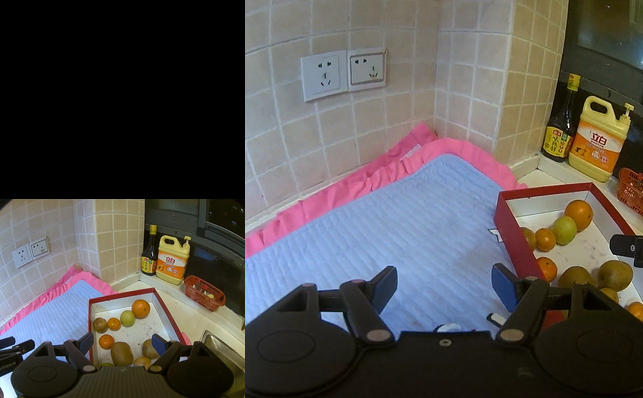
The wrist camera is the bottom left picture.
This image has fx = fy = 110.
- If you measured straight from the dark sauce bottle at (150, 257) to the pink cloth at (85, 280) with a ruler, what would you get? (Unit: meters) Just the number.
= 0.32
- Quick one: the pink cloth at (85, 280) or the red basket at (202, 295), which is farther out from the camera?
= pink cloth
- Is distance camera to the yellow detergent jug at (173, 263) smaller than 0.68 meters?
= Yep.
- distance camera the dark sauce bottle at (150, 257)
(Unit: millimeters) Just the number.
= 505
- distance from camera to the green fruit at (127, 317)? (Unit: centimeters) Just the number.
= 33
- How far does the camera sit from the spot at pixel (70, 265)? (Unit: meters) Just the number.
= 0.50
